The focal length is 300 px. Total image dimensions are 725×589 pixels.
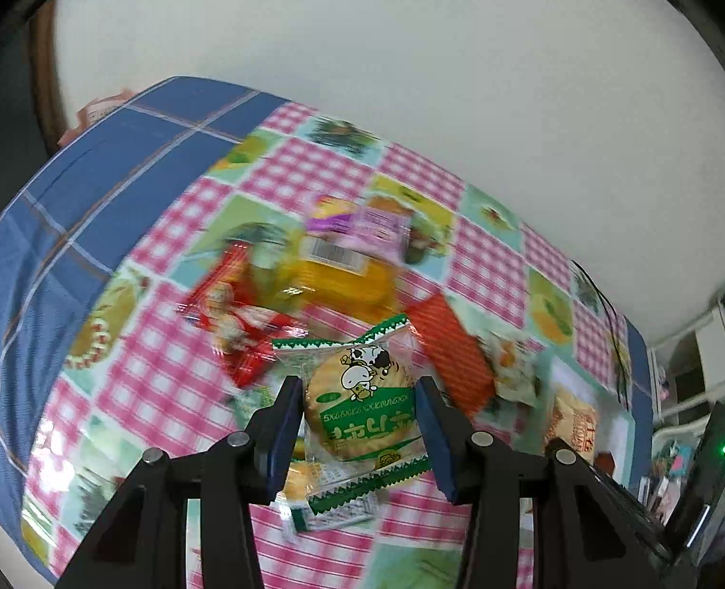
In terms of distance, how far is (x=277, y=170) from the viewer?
304mm

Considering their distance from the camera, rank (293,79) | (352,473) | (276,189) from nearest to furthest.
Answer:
(352,473), (276,189), (293,79)

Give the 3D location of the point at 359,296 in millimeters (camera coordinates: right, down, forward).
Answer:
(-3, 1, 228)

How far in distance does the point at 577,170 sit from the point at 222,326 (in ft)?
1.626

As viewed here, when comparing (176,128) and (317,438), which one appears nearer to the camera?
(317,438)

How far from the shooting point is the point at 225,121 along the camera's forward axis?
1.064 feet

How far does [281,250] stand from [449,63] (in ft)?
1.094

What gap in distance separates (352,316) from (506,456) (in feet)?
0.650

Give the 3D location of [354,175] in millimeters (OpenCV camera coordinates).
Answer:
(-9, -143, 336)

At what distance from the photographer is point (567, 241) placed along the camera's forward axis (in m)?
0.427

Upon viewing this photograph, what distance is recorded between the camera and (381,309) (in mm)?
251

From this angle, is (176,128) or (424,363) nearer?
(424,363)

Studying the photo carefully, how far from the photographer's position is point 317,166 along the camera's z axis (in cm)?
32.5

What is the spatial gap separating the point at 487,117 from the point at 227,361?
0.426 metres

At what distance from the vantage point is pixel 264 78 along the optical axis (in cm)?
36.8

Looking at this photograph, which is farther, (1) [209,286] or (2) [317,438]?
(1) [209,286]

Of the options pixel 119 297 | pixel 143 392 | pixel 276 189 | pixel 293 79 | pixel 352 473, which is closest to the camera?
pixel 352 473

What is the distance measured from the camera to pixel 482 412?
0.253 meters

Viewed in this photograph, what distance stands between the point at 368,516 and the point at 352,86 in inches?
19.48

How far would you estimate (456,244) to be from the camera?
1.109 ft

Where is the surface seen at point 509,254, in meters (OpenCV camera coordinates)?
(0.204, -0.057, 0.370)

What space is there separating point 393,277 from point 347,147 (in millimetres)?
218

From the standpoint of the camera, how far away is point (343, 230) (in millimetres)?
257
